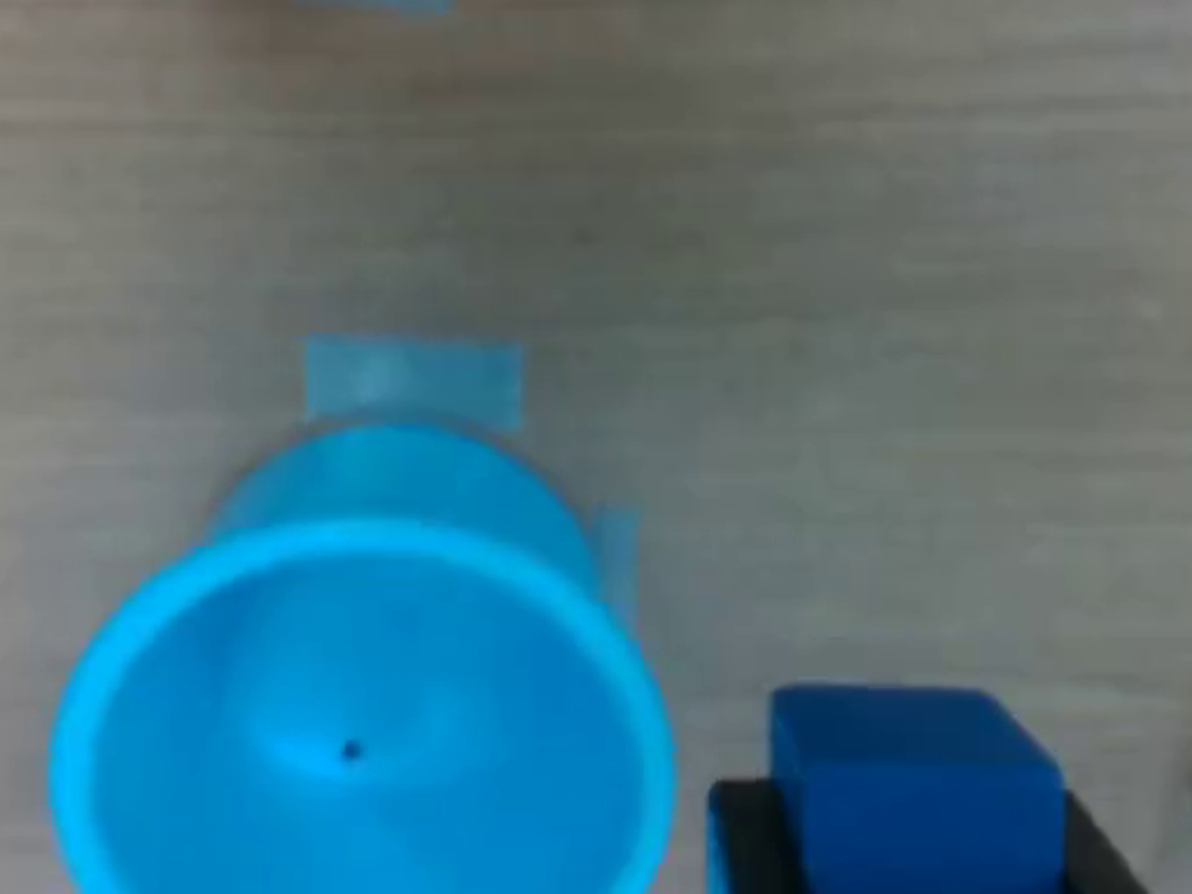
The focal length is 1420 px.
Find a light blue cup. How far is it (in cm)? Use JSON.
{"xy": [376, 717], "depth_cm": 30.6}
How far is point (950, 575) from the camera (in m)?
0.31
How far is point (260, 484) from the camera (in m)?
0.27
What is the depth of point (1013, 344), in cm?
29.5
